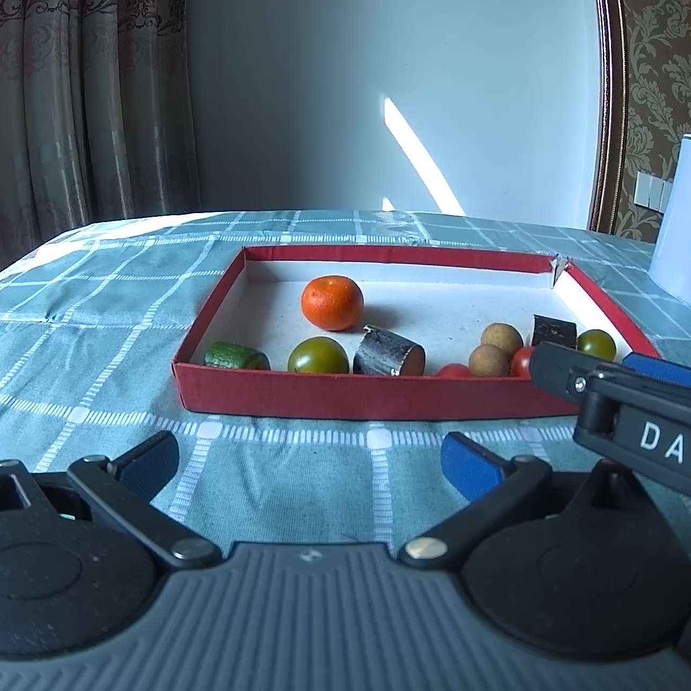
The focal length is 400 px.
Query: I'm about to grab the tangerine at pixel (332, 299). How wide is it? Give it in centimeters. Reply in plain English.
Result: A gripper closing on the tangerine at pixel (332, 299) needs an opening of about 4 cm.
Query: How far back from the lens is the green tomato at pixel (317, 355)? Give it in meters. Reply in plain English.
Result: The camera sees the green tomato at pixel (317, 355) at a depth of 0.22 m.
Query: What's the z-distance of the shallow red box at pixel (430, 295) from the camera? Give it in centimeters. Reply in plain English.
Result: The z-distance from the camera to the shallow red box at pixel (430, 295) is 34 cm.
